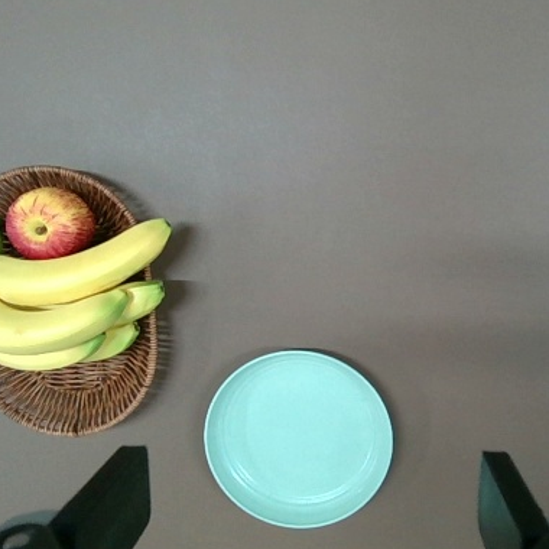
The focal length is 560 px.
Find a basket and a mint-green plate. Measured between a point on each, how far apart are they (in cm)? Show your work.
Basket: at (84, 398), depth ≈ 59.9 cm
Mint-green plate: at (296, 424), depth ≈ 60.6 cm
Offset across the image ≈ 23.0 cm
Depth offset = 60.6 - 59.9 = 0.7 cm
Distance = sqrt(offset across the image^2 + depth offset^2) = sqrt(23.0^2 + 0.7^2) = 23.0 cm
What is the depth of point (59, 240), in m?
0.522
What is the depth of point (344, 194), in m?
0.571
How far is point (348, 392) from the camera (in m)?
0.596
